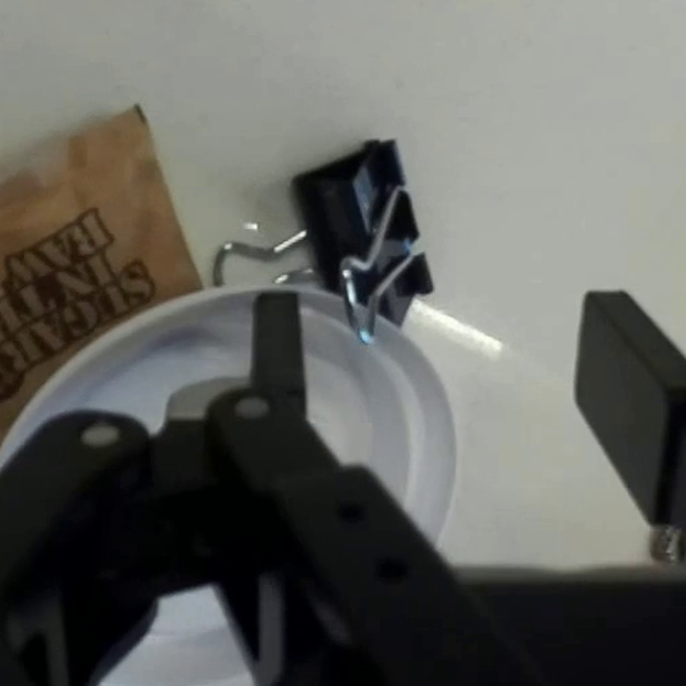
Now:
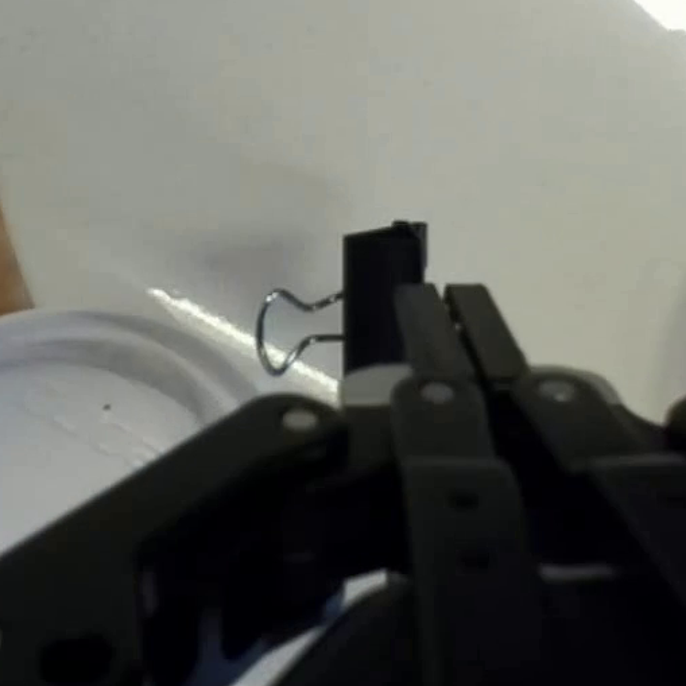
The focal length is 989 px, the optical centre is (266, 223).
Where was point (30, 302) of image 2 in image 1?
[195, 277]
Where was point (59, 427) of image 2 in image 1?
hidden
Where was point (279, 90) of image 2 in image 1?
[433, 49]
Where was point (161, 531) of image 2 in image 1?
on the gripper
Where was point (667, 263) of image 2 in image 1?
out of view
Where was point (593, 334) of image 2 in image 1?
out of view
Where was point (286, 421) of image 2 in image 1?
on the gripper
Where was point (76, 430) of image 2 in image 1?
hidden
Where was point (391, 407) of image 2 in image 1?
on the gripper
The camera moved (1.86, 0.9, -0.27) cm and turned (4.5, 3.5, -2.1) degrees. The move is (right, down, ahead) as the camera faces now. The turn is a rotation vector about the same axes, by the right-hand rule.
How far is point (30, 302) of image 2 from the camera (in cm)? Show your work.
Same point in image 1: (195, 277)
Lens distortion: small
Corrected for the turn = (195, 277) rotated by (-4.5, -3.5, 2.1) degrees = (130, 352)
Parallax in x = 130 - 30 = 100 px
Pixels from centre = 130 - 266 = -136 px
Depth = (focal length * move right - pixels from centre * move ahead) / parallax = (989 * 1.86 - (-136) * (-0.27)) / 100 = (1839.54 - 36.72) / 100 = 1802.82 / 100 = 18.0 cm
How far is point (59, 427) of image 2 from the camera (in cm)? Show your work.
Same point in image 1: hidden, so can't triangulate
Depth: about 18.4 cm
